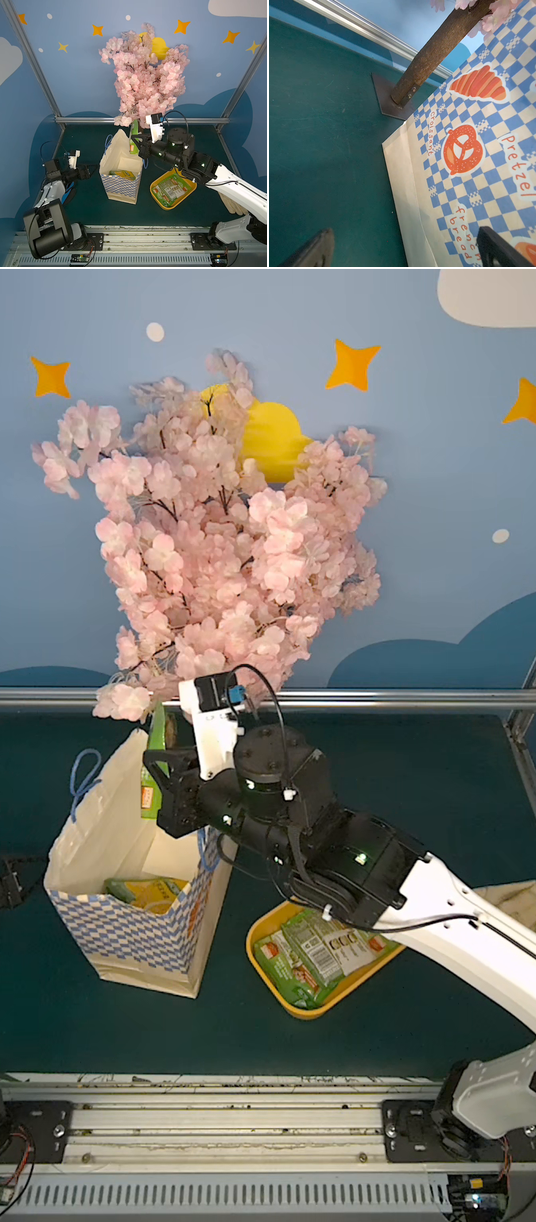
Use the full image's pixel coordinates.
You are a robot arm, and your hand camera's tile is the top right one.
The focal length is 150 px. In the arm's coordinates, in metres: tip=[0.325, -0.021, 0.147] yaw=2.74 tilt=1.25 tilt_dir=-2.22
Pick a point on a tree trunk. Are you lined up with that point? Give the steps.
Tree trunk: at (438, 45)
Going straight down, the gripper lands at: (340, 250)
Error right in the picture ~ 0.062 m
Error up in the picture ~ 0.322 m
Picture right, in the arm's axes = (cos(yaw), sin(yaw)) = (cos(2.74), sin(2.74)) = (-0.920, 0.391)
Picture up, in the arm's axes = (-sin(yaw), cos(yaw)) = (-0.391, -0.920)
Move = error right * picture right + error up * picture up = 0.062 * (-0.920, 0.391) + 0.322 * (-0.391, -0.920) = (-0.183, -0.272) m
Goal = tip + move = (0.325, -0.021) + (-0.183, -0.272) = (0.142, -0.293) m
Distance to move = sqrt((-0.183)**2 + (-0.272)**2) = 0.328 m
Lined up (within 0.02 m)? 0.328 >= 0.02, so no
